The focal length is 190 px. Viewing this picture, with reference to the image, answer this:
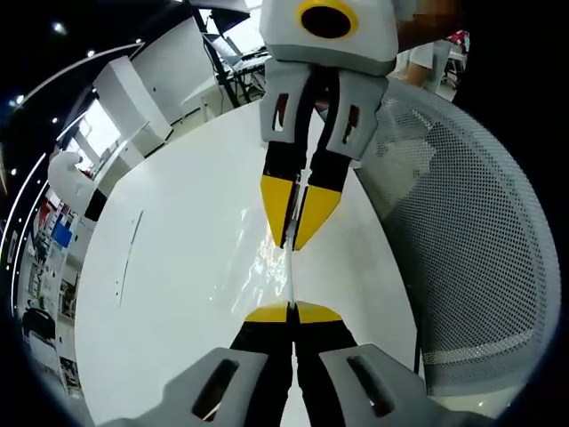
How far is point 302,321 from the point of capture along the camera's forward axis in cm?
8.5

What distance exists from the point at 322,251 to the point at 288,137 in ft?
0.548

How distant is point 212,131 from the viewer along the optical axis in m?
0.618

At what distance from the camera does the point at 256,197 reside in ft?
1.132

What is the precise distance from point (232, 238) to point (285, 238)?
173 mm

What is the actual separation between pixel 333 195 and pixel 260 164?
11.60 inches

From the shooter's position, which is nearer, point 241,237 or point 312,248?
point 312,248

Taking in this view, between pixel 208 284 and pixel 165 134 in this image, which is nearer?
pixel 208 284

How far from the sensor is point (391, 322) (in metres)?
0.170

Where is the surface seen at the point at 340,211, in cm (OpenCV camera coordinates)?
(7.7, -0.4, 27.8)

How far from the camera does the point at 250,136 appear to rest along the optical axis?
0.492 meters

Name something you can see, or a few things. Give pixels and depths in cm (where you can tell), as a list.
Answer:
- white table (161, 267): 31.4 cm
- clear plastic zip bag (287, 278)

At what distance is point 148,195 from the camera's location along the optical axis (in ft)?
1.677

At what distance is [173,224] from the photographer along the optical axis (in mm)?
375

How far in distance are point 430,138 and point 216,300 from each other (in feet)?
1.249

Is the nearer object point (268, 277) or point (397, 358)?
point (397, 358)

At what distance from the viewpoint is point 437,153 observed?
17.6 cm

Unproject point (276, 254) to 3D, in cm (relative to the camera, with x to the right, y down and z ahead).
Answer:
(-1.8, 5.9, 26.6)
